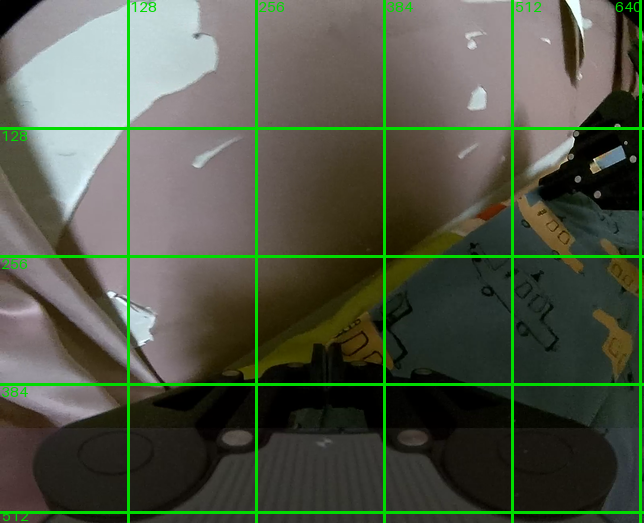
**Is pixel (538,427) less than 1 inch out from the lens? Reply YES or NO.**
NO.

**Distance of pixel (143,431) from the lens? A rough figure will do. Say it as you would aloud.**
Two inches.

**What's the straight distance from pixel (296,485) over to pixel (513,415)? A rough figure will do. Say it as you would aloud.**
Two inches.

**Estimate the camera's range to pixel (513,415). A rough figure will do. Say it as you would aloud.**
Two inches.

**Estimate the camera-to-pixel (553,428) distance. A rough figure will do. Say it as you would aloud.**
Two inches.

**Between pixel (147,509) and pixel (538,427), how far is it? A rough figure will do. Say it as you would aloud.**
Three inches.

